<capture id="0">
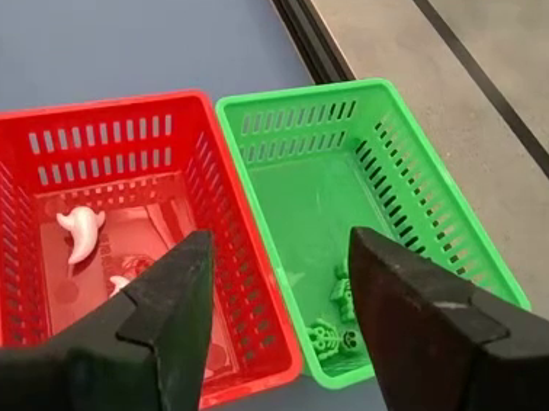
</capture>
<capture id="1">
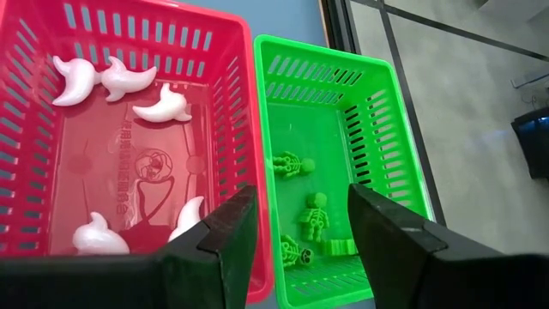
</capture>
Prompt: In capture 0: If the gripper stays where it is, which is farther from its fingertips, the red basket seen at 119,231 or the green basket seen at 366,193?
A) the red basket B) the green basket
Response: B)

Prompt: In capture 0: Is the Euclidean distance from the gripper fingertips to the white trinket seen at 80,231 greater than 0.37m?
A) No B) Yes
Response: A)

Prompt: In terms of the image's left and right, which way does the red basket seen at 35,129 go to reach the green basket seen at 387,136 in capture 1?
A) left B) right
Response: B)

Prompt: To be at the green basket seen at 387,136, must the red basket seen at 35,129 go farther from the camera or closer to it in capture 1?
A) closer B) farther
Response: B)

